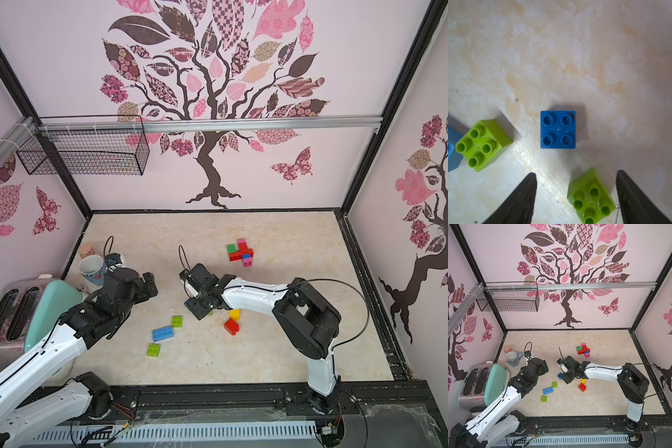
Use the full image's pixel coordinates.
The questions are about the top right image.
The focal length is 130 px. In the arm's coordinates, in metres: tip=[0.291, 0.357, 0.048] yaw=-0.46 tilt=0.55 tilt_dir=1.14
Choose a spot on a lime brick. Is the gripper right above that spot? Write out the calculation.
Lime brick: at (590, 195)
Where the gripper would land: (577, 163)
Error right in the picture ≈ 0.011 m
Error up in the picture ≈ -0.016 m
Picture right, in the arm's axes = (cos(yaw), sin(yaw)) = (cos(-0.46), sin(-0.46)) = (0.896, -0.444)
Picture up, in the arm's axes = (-sin(yaw), cos(yaw)) = (0.444, 0.896)
Move = error right × picture right + error up × picture up = 0.011 × (0.896, -0.444) + (-0.016) × (0.444, 0.896) = (0.003, -0.019) m
New position = tip + move = (0.291, 0.357) + (0.003, -0.019) = (0.294, 0.338) m
Distance to move = √(0.003² + (-0.019)²) = 0.019 m
Lined up (within 0.02 m)? 0.019 < 0.02, so yes
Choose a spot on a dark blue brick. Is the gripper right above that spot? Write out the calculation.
Dark blue brick: at (557, 129)
Where the gripper would land: (577, 163)
Error right in the picture ≈ -0.018 m
Error up in the picture ≈ 0.034 m
Picture right, in the arm's axes = (cos(yaw), sin(yaw)) = (cos(-0.46), sin(-0.46)) = (0.896, -0.444)
Picture up, in the arm's axes = (-sin(yaw), cos(yaw)) = (0.444, 0.896)
Move = error right × picture right + error up × picture up = -0.018 × (0.896, -0.444) + 0.034 × (0.444, 0.896) = (-0.001, 0.038) m
New position = tip + move = (0.291, 0.357) + (-0.001, 0.038) = (0.290, 0.395) m
Distance to move = √((-0.001)² + 0.038²) = 0.038 m
Lined up (within 0.02 m)? 0.038 ≥ 0.02, so no
